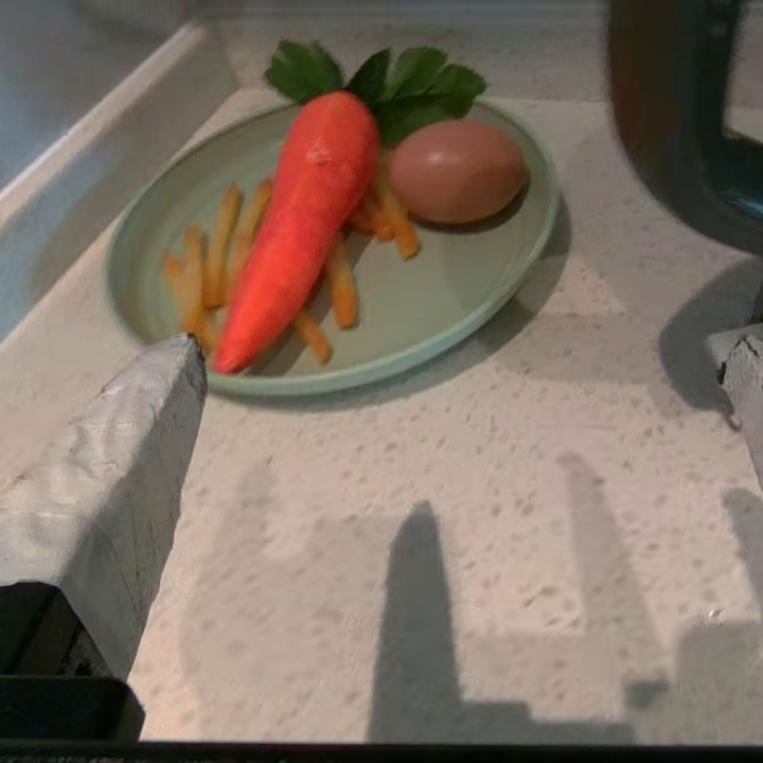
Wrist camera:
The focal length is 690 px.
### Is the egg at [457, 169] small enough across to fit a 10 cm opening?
yep

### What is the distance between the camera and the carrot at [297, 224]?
Depth: 28.1 cm.

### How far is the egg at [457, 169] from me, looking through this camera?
Estimated at 29.5 cm.

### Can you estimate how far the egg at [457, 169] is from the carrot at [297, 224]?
The distance is about 7.3 cm.

